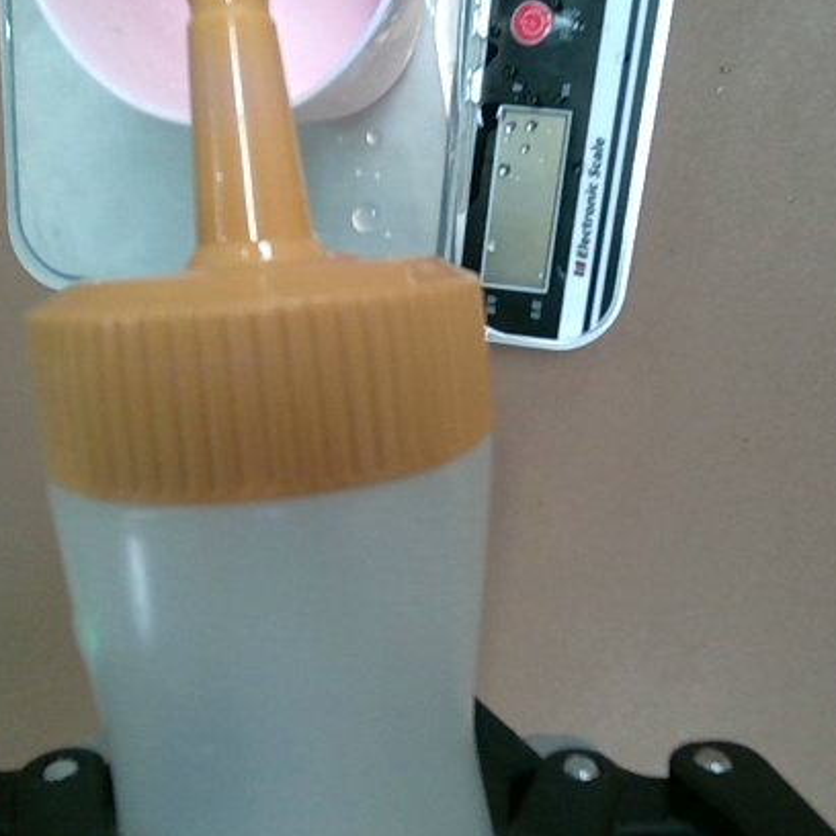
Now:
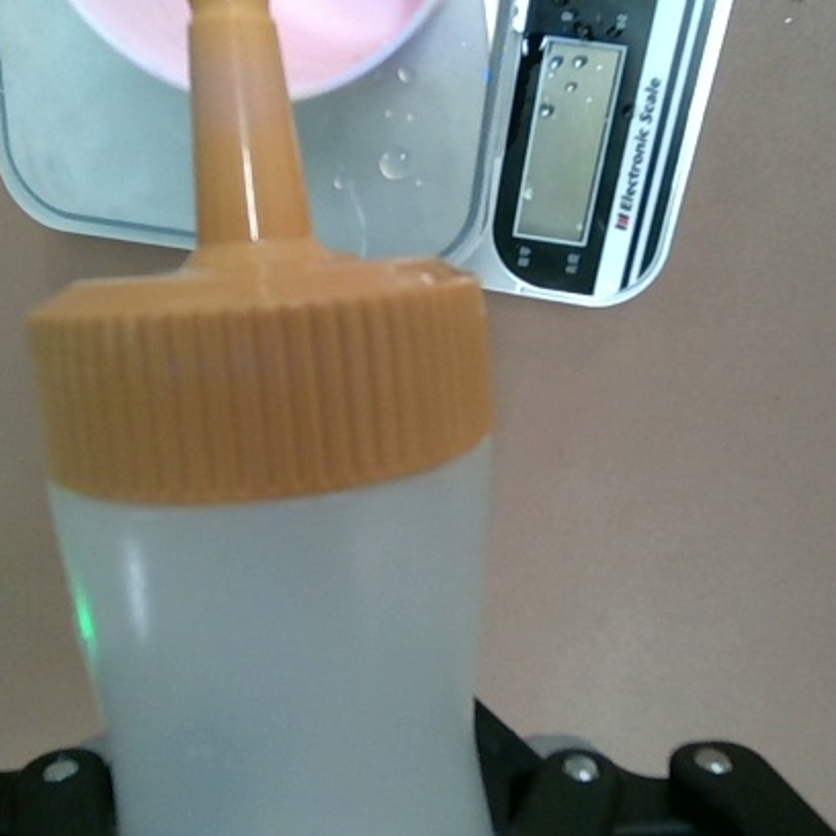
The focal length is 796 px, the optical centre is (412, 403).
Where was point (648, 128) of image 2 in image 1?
[597, 182]
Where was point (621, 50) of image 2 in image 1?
[567, 114]
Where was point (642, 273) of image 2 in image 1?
[602, 316]
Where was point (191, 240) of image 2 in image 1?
hidden
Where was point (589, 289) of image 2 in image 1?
[553, 334]
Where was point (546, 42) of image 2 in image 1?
[500, 110]
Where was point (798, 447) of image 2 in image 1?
[771, 489]
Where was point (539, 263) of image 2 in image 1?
[505, 311]
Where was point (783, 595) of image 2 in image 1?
[774, 646]
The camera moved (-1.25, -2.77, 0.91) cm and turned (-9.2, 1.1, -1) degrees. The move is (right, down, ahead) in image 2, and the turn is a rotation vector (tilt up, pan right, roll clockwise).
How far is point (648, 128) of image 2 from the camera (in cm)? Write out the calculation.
In image 1: (597, 182)
Lens distortion: small
Corrected for the turn = (597, 182) rotated by (9.2, -1.1, 1) degrees = (597, 41)
Disparity in y = 41 − 128 = -87 px
Pixels from centre = 41 − 403 = -362 px
Depth = (focal length × move down − pixels from centre × move ahead) ÷ disparity = (796 × (-2.77) − (-362) × 0.91) ÷ (-87) = (-2204.92 − (-329.42)) ÷ (-87) = -1875.5 ÷ (-87) = 21.6 cm
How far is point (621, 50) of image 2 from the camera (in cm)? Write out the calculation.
In image 1: (567, 114)
Lens distortion: small
Corrected for the turn = (567, 114) rotated by (9.2, -1.1, 1) degrees = (569, -37)
Disparity in y = -37 − 50 = -87 px
Pixels from centre = -37 − 403 = -440 px
Depth = (focal length × move down − pixels from centre × move ahead) ÷ disparity = (796 × (-2.77) − (-440) × 0.91) ÷ (-87) = (-2204.92 − (-400.4)) ÷ (-87) = -1804.52 ÷ (-87) = 20.7 cm
